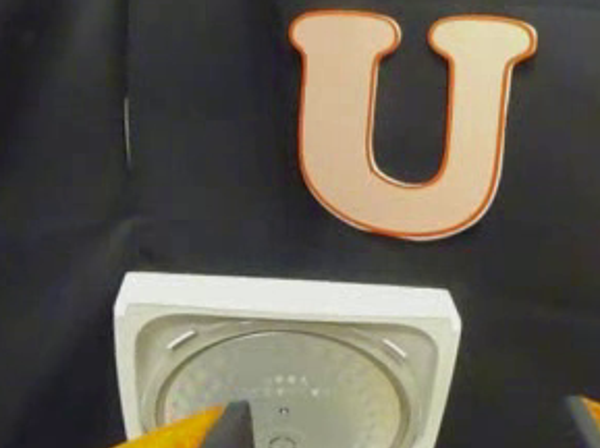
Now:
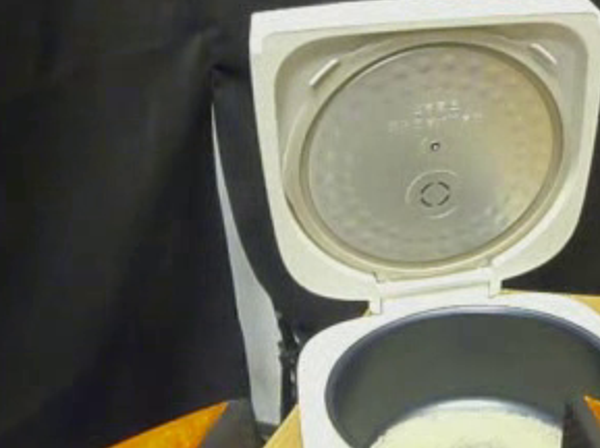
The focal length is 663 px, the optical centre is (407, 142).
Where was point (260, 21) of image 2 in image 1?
[129, 286]
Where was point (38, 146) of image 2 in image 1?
out of view
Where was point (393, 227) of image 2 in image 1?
out of view
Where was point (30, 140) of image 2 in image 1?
out of view
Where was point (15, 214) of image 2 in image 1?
out of view
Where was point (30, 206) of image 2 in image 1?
out of view
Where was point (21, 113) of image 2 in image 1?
out of view
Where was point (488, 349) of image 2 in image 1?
out of view
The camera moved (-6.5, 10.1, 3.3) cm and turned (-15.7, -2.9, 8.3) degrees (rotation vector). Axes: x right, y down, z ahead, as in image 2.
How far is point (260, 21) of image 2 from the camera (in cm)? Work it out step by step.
Match in image 1: (129, 286)
Lens distortion: too large to triangulate
Depth by eye ~ 40.7 cm
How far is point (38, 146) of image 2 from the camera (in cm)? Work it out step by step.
Match in image 1: out of view, so can't triangulate
Depth by eye ~ 67.6 cm
